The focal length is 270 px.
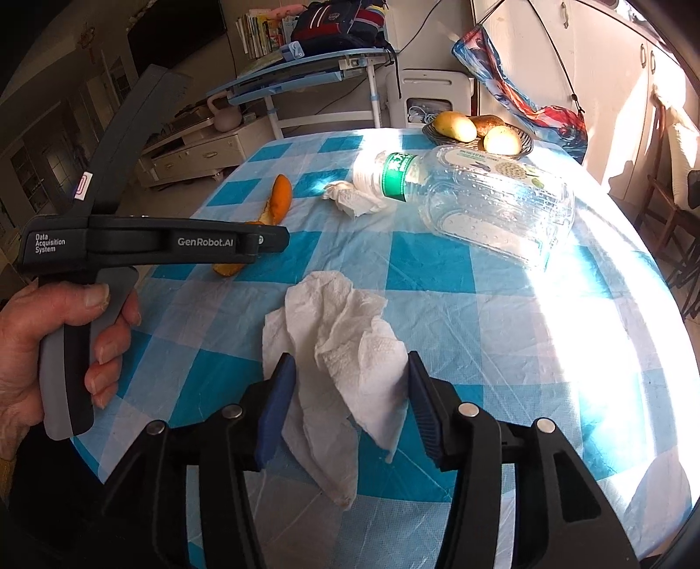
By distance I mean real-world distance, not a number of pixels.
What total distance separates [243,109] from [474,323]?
5.578 ft

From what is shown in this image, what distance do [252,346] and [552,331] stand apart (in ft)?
0.563

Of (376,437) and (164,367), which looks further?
(164,367)

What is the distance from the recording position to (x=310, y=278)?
16.2 centimetres

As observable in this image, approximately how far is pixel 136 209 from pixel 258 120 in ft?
4.632

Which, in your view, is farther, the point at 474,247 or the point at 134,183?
the point at 134,183

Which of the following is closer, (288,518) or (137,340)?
(288,518)

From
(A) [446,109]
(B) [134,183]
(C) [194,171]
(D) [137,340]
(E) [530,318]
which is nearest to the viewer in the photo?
(E) [530,318]

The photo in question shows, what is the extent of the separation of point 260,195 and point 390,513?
0.955 ft

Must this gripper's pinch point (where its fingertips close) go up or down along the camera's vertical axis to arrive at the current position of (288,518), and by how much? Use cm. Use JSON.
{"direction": "down", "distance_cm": 6.0}

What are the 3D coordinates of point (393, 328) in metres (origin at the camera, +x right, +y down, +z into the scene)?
(0.023, 0.018, 0.140)

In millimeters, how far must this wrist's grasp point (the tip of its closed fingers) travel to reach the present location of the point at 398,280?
61

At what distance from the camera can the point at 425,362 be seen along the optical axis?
12.4 cm

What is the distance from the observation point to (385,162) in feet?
0.576

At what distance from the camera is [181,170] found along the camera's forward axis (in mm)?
1504

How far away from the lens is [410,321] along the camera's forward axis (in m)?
0.141

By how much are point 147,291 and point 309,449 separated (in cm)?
20.4

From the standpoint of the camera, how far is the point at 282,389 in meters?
0.095

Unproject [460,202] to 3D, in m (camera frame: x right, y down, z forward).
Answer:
(0.069, -0.057, 0.152)

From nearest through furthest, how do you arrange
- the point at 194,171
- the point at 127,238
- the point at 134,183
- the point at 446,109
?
the point at 127,238
the point at 446,109
the point at 194,171
the point at 134,183

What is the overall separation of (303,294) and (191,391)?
9.0 cm

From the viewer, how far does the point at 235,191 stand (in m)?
0.285

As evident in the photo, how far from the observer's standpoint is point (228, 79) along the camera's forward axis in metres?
1.204

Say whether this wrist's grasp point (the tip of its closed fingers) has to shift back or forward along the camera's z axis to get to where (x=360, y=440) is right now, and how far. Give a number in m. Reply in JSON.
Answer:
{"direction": "back", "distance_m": 0.025}

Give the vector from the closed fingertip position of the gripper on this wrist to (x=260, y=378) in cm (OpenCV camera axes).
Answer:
(-4.8, 0.8, 0.2)

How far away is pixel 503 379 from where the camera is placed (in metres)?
0.110

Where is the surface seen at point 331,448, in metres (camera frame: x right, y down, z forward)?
(-0.008, 0.067, 0.102)
